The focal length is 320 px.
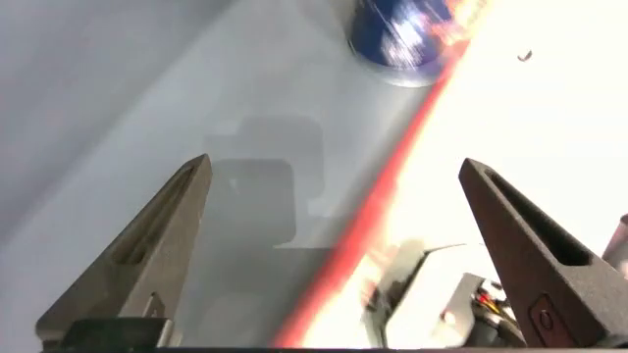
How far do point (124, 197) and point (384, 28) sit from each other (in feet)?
0.56

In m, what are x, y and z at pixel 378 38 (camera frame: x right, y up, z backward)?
(0.036, 0.083, -0.184)

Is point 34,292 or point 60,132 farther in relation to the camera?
point 60,132

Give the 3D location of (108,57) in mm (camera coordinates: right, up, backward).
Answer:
(-137, 82, -209)

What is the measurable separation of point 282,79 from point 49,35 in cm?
16.9

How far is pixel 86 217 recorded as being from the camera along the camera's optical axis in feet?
0.56

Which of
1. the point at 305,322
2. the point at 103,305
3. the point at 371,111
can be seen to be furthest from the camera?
the point at 371,111

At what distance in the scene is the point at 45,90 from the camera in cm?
20.2

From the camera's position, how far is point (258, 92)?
19.6 cm

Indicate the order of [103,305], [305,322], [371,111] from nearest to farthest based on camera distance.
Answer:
1. [103,305]
2. [305,322]
3. [371,111]

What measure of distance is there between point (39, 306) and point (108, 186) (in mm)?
66

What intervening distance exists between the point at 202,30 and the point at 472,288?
0.90 metres

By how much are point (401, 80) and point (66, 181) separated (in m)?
0.20

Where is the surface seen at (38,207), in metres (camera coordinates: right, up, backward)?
(-0.153, -0.014, -0.175)

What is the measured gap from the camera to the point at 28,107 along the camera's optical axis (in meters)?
0.20

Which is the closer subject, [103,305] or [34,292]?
[103,305]

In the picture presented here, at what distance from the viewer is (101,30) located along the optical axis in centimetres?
21.8

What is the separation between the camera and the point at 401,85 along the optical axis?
0.629 feet

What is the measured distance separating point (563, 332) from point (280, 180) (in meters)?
0.13

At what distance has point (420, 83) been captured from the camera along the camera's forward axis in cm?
19.2

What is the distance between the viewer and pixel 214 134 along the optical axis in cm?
18.7

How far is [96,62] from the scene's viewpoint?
0.683 ft

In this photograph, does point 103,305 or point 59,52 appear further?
point 59,52
